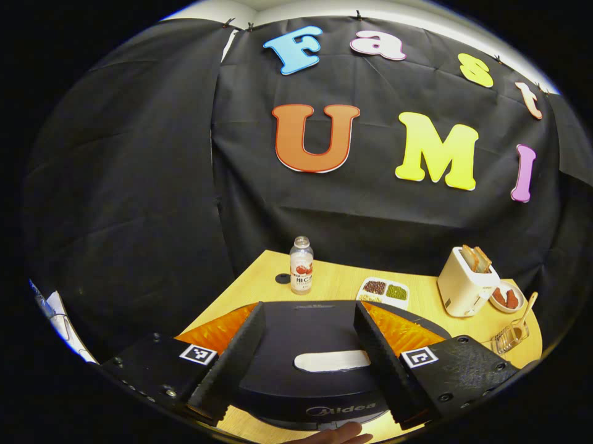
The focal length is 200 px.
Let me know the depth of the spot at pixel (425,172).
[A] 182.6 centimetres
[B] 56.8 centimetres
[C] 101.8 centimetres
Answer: [B] 56.8 centimetres
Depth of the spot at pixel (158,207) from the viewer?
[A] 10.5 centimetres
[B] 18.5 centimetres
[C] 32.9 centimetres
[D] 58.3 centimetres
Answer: [D] 58.3 centimetres
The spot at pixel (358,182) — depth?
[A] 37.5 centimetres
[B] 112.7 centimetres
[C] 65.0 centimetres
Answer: [C] 65.0 centimetres
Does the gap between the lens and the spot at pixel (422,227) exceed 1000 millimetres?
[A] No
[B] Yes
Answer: [A] No
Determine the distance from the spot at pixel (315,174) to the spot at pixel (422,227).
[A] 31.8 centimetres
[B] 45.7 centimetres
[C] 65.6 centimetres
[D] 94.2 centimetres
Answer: [B] 45.7 centimetres
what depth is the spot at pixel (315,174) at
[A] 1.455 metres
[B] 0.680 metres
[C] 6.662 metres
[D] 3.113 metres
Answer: [B] 0.680 metres
